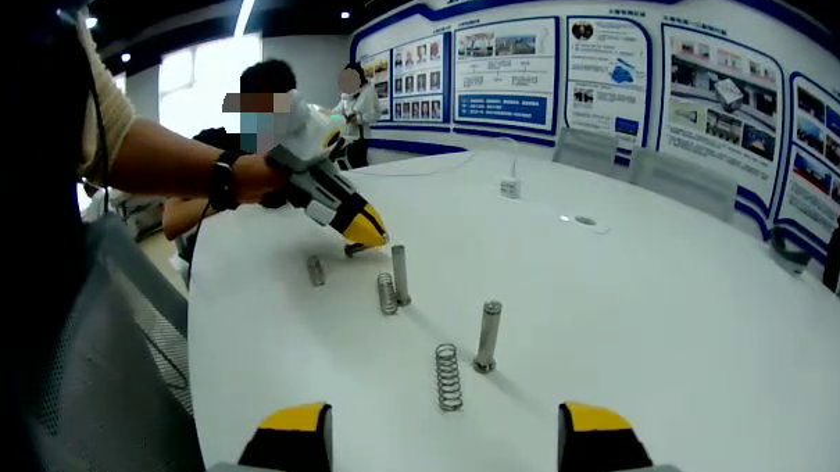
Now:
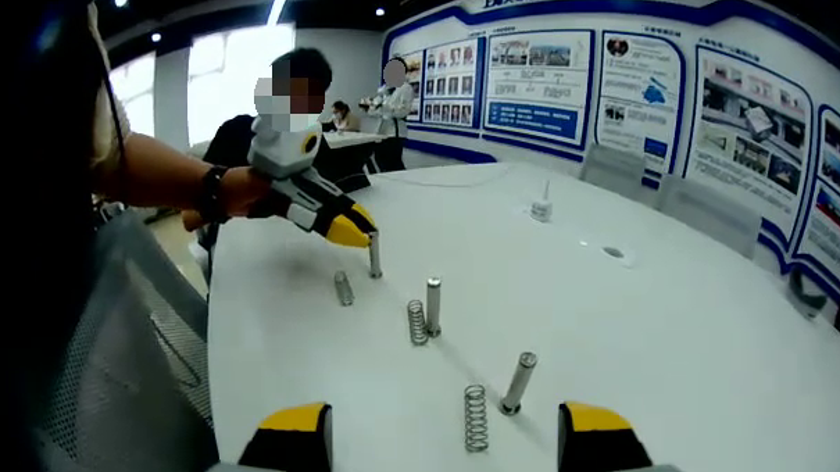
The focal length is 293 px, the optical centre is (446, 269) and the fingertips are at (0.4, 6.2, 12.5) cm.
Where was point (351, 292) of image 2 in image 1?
[322, 273]
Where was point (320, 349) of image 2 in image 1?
[294, 327]
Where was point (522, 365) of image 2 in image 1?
[488, 314]
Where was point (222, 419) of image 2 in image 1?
[202, 407]
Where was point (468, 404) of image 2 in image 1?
[439, 364]
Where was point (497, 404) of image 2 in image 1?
[471, 363]
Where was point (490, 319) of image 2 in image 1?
[461, 286]
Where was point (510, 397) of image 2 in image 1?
[482, 354]
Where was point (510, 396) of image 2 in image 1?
[482, 352]
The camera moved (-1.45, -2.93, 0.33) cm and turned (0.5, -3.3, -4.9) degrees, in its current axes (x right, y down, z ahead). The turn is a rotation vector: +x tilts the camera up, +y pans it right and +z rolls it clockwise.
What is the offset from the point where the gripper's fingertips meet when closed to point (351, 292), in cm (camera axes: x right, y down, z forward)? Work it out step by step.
In image 1: (322, 273)
Lens distortion: too large to triangulate
Estimated depth ≈ 31.3 cm
Right of the camera ≈ -10.6 cm
Down from the camera ≈ 2.6 cm
From the fingertips = (right, down, depth) − fingertips = (-10.6, 2.6, 31.3) − (0.4, 6.2, 12.5) = (-11.0, -3.6, 18.8) cm
Between the fingers? no
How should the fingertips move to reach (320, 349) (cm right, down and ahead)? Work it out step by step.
In image 1: (294, 327)
Lens distortion: too large to triangulate
Estimated depth ≈ 24.2 cm
Right of the camera ≈ -11.5 cm
Down from the camera ≈ 7.2 cm
From the fingertips = (right, down, depth) − fingertips = (-11.5, 7.2, 24.2) − (0.4, 6.2, 12.5) = (-11.9, 1.0, 11.7) cm
Between the fingers? no
